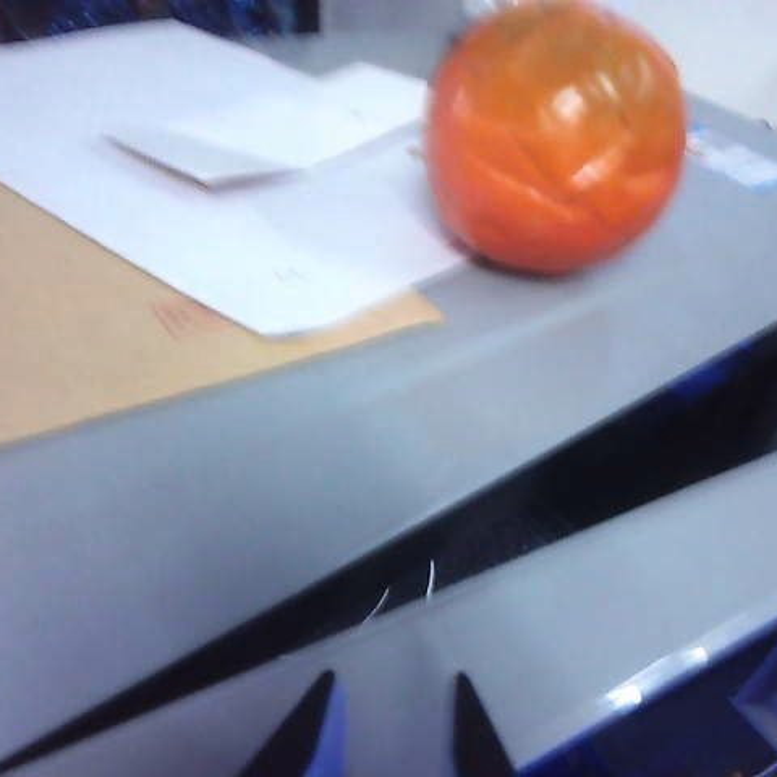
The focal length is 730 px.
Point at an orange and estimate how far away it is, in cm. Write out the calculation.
Pixel: (559, 133)
Edge pixels: (426, 137), (685, 137)
Size in the image = 685 − 426 = 259 px
True size ≈ 7.0 cm
Distance from the camera = focal length × true size ÷ size in the image = 730 × 7.0 ÷ 259 = 19.7 cm
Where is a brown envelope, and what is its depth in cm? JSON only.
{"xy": [67, 309], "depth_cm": 17.3}
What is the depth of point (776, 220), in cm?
29.1
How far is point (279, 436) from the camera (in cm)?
15.6
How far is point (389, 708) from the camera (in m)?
0.106
